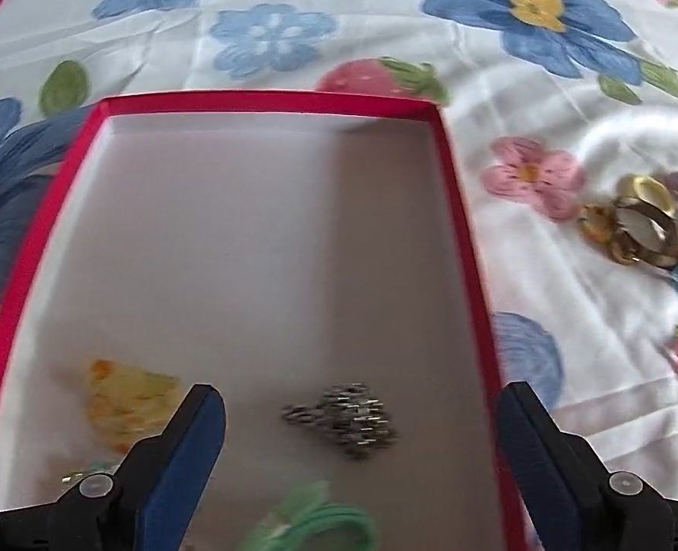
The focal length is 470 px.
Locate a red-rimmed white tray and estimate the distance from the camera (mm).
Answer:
(461, 234), 224 mm

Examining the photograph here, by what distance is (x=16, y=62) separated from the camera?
347 millimetres

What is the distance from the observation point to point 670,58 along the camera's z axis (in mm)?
458

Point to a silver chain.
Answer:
[345, 422]

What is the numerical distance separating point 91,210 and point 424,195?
190mm

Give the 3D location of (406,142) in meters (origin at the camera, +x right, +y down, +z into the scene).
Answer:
(0.042, -0.083, 0.285)

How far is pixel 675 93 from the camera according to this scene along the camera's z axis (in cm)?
42.3

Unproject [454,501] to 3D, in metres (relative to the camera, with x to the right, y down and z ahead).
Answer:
(0.045, 0.091, 0.170)

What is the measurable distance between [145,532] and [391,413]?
0.457ft

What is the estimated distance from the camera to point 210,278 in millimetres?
224

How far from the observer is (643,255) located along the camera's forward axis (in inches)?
10.31

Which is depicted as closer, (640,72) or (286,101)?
(286,101)

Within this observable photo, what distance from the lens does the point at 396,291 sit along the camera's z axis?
0.23m

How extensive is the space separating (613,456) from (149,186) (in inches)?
11.00

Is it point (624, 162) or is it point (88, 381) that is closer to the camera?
point (88, 381)

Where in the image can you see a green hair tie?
(315,545)

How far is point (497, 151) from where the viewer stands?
0.32m

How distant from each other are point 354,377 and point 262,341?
4.3 cm

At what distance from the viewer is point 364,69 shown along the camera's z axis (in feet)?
1.20
